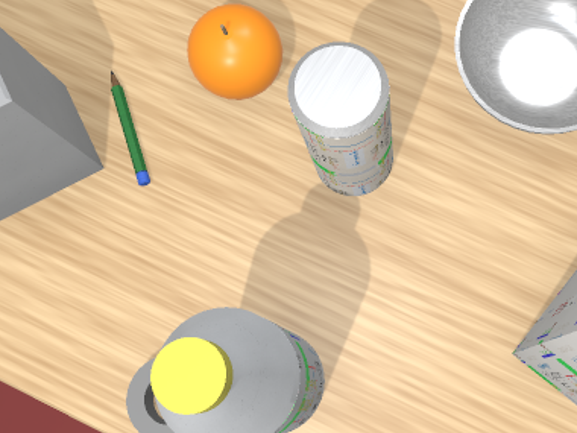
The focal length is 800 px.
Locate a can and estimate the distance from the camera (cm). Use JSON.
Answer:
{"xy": [343, 116], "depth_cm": 41.0}

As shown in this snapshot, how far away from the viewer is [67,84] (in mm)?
585

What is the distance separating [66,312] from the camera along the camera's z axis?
21.64 inches

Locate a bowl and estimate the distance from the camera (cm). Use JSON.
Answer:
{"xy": [547, 47], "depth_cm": 53.7}

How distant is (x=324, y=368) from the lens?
1.695ft

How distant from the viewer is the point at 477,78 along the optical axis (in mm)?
530

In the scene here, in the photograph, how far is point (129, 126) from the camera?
0.56m

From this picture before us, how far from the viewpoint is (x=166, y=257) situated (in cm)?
54.8

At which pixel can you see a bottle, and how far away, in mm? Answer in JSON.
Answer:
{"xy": [246, 380], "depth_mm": 348}

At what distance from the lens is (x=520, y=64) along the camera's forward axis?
21.13 inches

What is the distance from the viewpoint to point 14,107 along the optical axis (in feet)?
1.46
